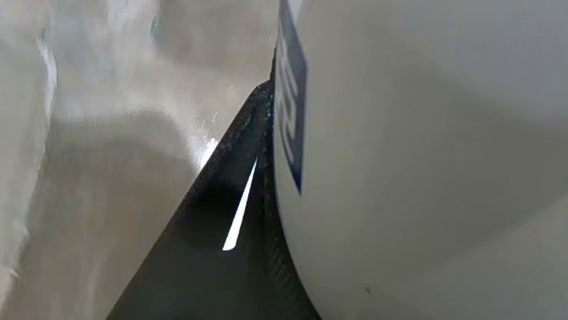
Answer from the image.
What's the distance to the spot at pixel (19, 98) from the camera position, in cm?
35.9cm.

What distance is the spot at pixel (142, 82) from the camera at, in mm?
381mm.

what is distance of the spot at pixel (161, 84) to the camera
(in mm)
382mm.

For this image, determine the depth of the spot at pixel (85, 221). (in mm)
339mm.

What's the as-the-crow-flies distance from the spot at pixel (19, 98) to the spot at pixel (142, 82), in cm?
7.4cm.

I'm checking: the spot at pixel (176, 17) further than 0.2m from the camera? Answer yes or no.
Yes.

